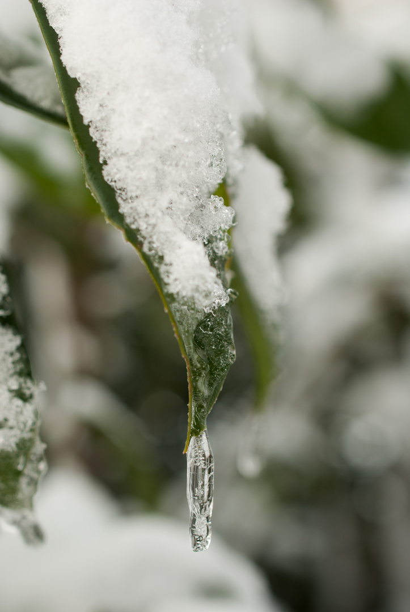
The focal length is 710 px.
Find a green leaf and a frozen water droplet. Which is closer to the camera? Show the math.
Green leaf: at (253, 328), depth ≈ 13.3 cm
Frozen water droplet: at (199, 491), depth ≈ 10.5 cm
Compare the depths: 10.5 < 13.3
Closer to the camera: frozen water droplet
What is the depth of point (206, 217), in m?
0.094
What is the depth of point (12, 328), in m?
0.108
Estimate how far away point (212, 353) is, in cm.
8.9
